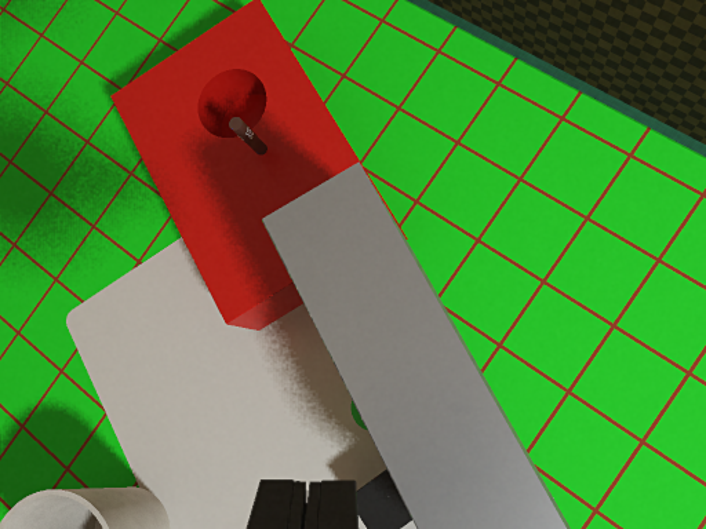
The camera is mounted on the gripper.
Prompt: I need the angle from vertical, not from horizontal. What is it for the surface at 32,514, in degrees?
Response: approximately 9 deg

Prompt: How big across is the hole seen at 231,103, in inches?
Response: approximately 1.8 in

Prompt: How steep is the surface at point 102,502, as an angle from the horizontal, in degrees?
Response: approximately 82 deg

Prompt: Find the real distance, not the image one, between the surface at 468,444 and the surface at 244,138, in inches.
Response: approximately 8.4 in

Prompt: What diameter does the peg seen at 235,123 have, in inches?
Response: approximately 0.3 in

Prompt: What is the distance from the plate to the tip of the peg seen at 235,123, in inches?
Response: approximately 1.5 in

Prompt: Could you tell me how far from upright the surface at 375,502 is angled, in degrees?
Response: approximately 90 deg

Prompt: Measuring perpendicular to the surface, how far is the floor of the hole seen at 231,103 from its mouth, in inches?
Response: approximately 1.4 in

